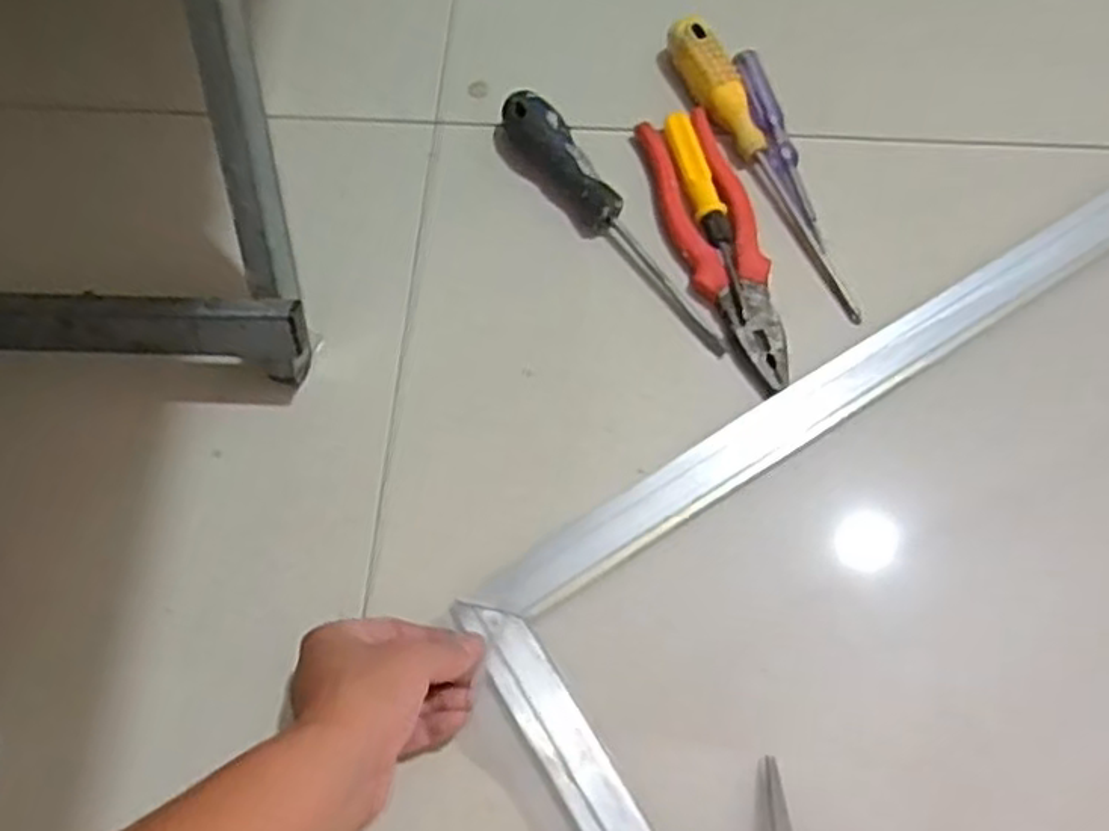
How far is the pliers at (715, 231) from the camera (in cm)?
56.7
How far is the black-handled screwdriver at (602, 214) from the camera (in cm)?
56.9
